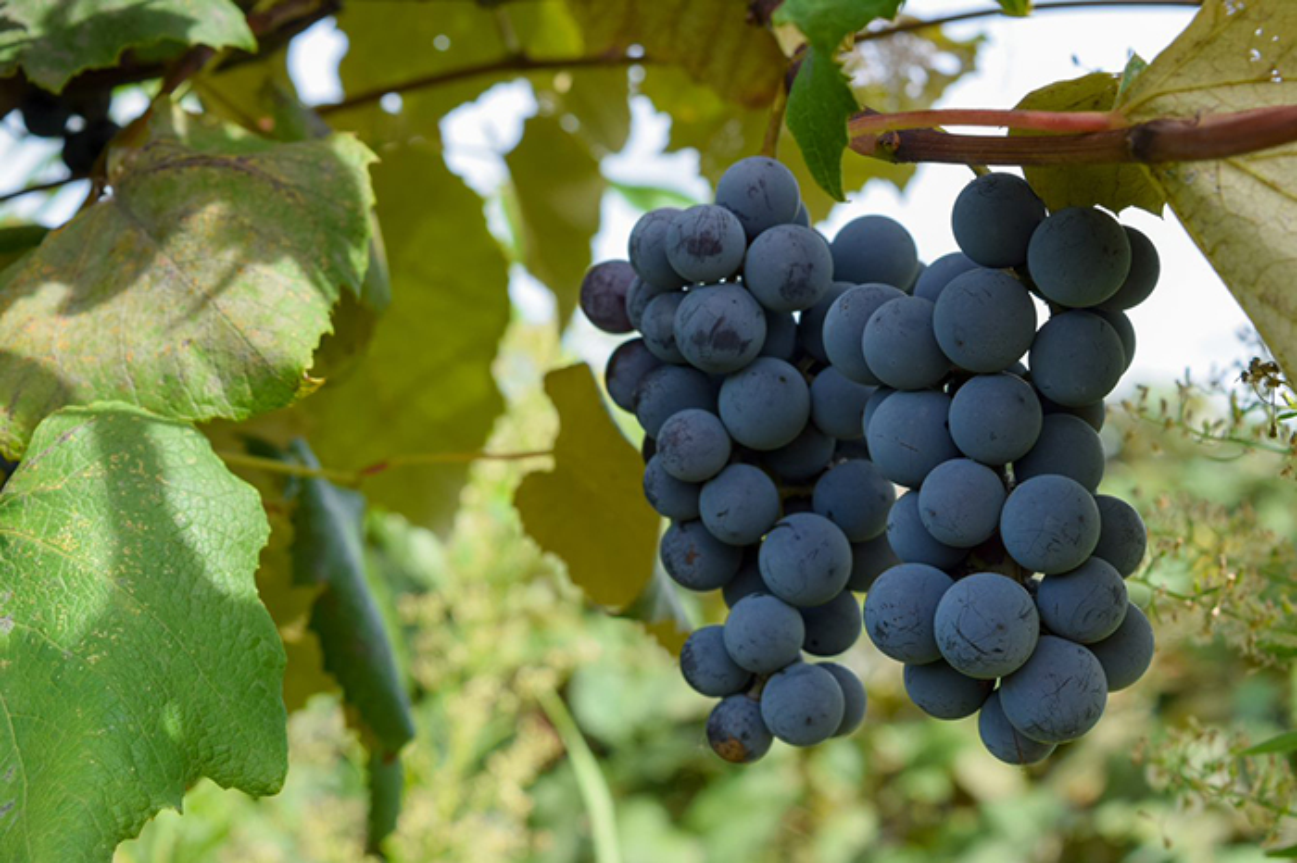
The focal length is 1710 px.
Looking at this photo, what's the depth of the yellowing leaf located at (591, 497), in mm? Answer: About 377 millimetres.
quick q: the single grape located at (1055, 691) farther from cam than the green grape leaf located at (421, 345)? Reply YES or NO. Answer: NO
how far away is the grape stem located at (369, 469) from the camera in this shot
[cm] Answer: Around 38.6 centimetres.
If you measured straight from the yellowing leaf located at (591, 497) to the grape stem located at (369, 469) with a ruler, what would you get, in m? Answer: roughly 0.052 metres
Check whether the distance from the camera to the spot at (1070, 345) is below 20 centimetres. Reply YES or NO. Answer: NO
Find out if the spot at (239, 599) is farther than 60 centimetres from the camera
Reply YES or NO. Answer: NO
